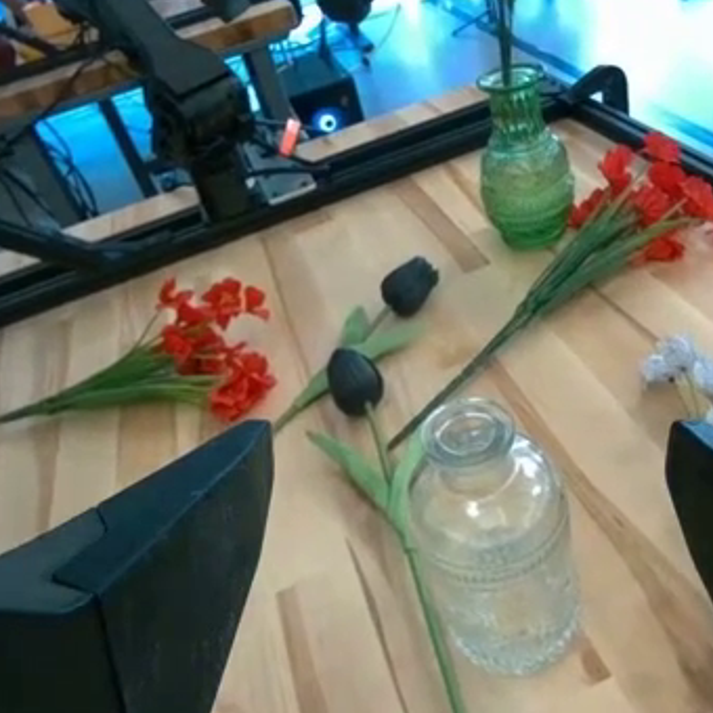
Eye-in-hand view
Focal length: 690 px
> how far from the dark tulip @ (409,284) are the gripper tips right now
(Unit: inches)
about 15.8 inches
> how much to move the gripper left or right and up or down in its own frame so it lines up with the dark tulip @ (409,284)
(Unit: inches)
left 0.8 inches, down 3.2 inches
